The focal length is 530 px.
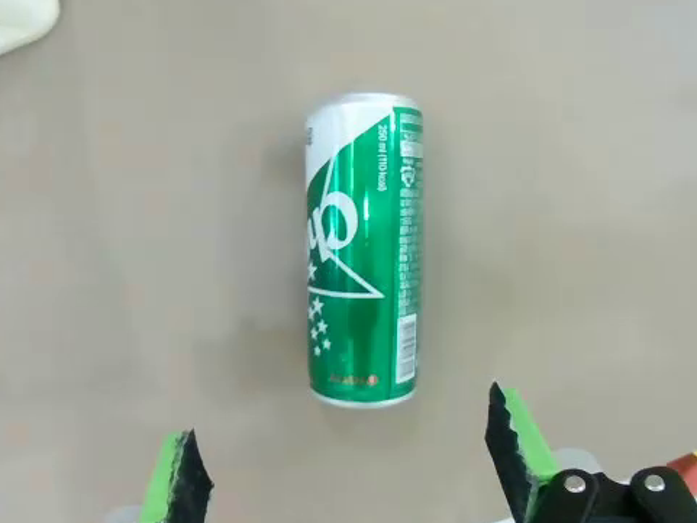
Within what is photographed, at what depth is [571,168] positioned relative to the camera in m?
0.269

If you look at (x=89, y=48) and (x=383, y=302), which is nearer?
(x=383, y=302)

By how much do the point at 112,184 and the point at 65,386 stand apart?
0.116m

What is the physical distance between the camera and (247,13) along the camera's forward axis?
24.5 cm

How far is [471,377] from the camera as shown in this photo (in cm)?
27.9

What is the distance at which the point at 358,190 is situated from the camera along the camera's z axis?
21.1cm

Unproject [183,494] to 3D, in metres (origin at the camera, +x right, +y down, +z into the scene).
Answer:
(-0.040, 0.057, 0.115)

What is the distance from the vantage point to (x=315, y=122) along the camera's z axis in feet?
0.715

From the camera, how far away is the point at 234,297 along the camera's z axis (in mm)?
262

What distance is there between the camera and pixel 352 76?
25.4cm

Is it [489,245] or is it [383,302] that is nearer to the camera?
[383,302]

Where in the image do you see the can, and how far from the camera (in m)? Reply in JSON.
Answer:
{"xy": [364, 249], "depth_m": 0.214}

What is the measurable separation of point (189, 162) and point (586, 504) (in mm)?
228

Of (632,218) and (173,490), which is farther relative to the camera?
(632,218)

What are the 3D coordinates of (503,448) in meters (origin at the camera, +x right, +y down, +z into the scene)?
(0.040, 0.047, 0.124)

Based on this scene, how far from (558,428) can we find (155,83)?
297mm

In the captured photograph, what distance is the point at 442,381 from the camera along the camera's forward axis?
0.277 m

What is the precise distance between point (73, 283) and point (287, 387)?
0.422 feet
